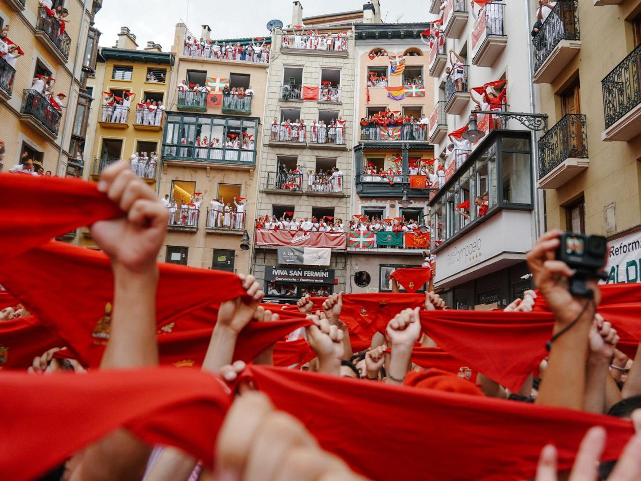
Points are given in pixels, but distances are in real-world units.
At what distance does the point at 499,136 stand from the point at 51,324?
1458cm

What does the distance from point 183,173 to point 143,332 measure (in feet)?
102

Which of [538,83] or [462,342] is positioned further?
[538,83]

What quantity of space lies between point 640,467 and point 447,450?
0.75 meters

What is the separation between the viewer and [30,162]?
16.9 metres

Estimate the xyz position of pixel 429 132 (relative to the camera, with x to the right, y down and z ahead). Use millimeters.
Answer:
(6063, -6016, 28693)

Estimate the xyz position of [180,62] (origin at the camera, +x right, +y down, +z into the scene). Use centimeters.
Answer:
(-891, -1139, 3331)

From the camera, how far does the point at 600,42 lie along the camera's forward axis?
12.2 meters

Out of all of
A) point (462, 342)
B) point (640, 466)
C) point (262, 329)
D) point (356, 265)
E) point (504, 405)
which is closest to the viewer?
point (640, 466)

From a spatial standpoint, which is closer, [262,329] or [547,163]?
[262,329]

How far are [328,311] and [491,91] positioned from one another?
14.6 m

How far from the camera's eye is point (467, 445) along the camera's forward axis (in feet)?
6.12

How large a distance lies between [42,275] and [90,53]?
27643mm

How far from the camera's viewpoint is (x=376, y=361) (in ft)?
14.7

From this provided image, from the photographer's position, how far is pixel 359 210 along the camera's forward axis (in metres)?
31.0

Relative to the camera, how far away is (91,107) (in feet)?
108

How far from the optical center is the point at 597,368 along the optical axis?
102 inches

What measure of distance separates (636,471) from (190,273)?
2.47 meters

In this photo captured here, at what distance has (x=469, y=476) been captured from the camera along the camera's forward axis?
193 cm

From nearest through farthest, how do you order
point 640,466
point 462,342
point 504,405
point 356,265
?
point 640,466 < point 504,405 < point 462,342 < point 356,265

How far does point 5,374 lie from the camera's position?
47.6 inches

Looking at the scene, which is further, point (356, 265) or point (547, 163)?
point (356, 265)

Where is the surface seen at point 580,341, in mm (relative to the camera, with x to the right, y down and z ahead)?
(974, 377, 1913)
